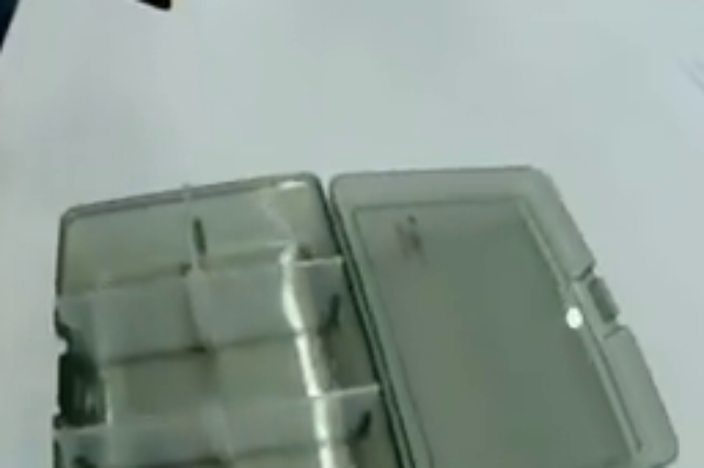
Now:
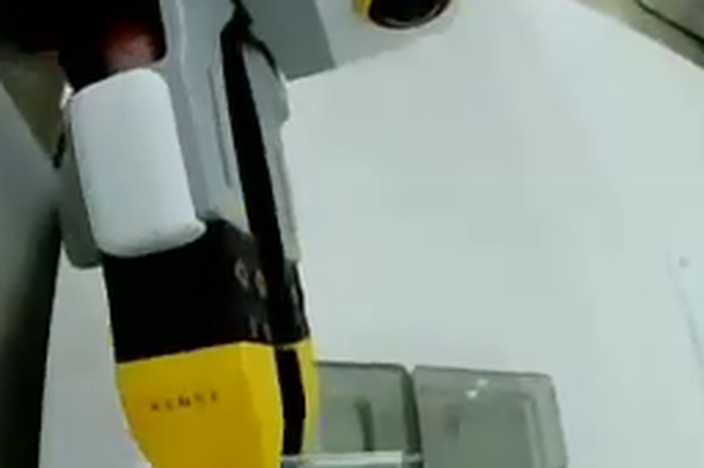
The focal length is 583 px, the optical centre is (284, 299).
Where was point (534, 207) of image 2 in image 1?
[496, 42]
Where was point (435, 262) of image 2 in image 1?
[380, 107]
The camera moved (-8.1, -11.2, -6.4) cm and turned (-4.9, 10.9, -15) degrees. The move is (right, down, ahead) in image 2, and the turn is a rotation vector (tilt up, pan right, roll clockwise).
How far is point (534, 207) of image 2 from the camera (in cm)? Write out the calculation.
In image 1: (496, 42)
Lens distortion: too large to triangulate
Depth: about 47.1 cm
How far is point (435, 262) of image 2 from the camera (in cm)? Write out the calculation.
In image 1: (380, 107)
Lens distortion: too large to triangulate
Depth: about 41.0 cm
